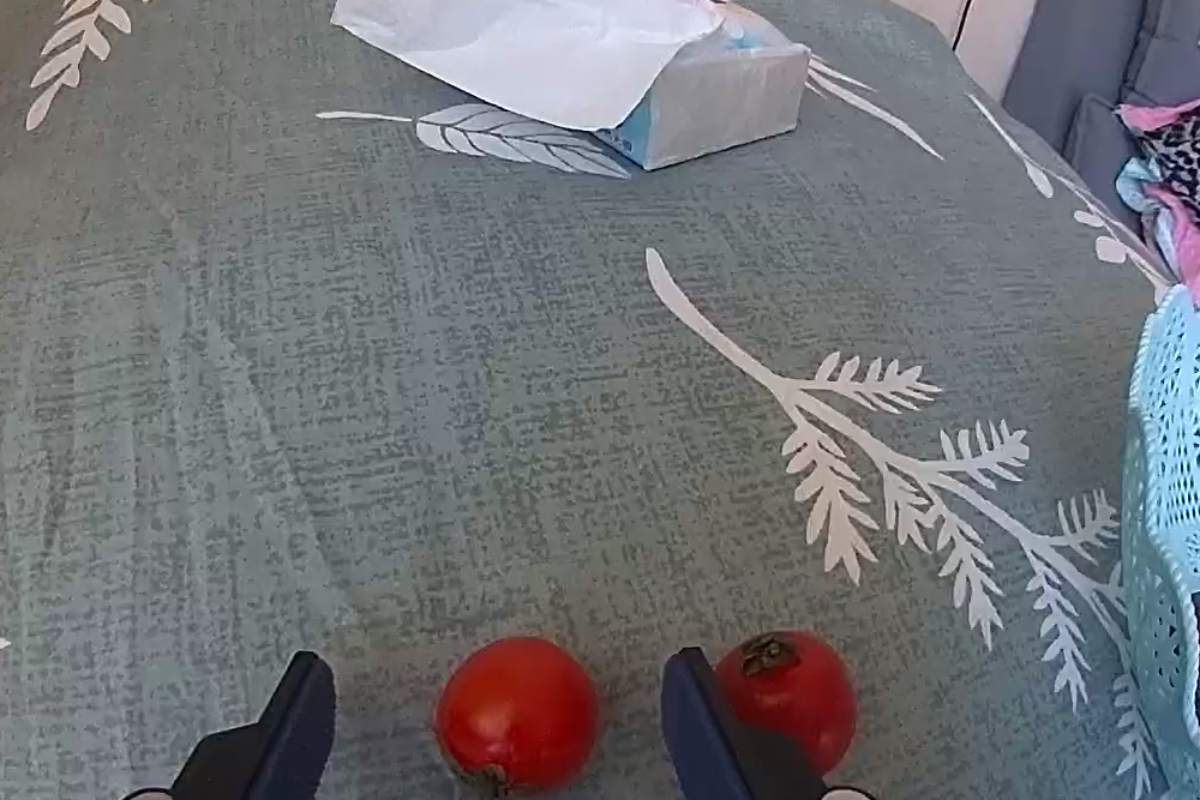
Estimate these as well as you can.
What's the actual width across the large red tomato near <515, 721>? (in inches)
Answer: Around 1.0 in across.
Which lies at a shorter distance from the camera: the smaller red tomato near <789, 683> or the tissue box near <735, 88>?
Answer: Looks like the smaller red tomato.
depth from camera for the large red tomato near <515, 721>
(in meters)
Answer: About 0.112 m from the camera.
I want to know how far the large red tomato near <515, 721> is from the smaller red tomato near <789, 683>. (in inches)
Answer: They're about 1.8 in apart.
